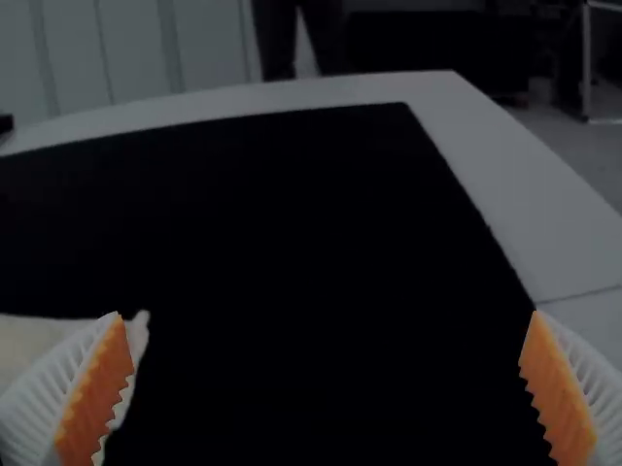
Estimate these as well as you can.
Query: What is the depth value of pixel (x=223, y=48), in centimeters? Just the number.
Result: 325.7
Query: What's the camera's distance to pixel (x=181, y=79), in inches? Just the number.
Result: 131.5
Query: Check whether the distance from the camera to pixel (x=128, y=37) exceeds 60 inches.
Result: yes
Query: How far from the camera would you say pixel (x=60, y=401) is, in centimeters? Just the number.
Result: 9.1
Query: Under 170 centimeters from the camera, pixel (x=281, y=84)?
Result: yes
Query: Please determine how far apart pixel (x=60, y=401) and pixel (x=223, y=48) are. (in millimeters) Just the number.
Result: 3471
